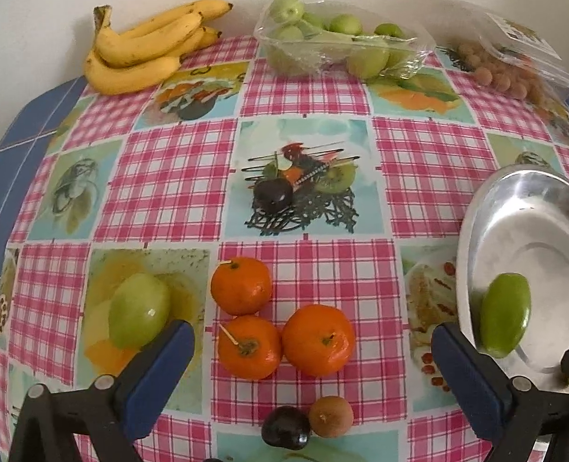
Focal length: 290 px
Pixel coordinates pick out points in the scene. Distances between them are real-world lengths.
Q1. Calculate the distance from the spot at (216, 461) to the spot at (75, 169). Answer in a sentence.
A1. The distance from the spot at (216, 461) to the spot at (75, 169) is 30.6 centimetres.

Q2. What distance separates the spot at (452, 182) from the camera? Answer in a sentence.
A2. The depth of the spot at (452, 182) is 20.4 centimetres.

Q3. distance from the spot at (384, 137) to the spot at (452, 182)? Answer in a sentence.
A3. The distance from the spot at (384, 137) to the spot at (452, 182) is 7.0 centimetres.

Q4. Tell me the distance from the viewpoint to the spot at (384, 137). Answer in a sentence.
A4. The camera is separated from the spot at (384, 137) by 22.8 centimetres.

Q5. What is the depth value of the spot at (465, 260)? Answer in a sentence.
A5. Along the camera's viewing axis, the spot at (465, 260) is 14.3 centimetres out.

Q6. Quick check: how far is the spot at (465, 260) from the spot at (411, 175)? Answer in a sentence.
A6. The actual distance between the spot at (465, 260) and the spot at (411, 175) is close to 9.1 centimetres.

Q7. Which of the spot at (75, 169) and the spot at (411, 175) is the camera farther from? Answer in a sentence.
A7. Of the spot at (75, 169) and the spot at (411, 175), the more remote from the camera is the spot at (75, 169).

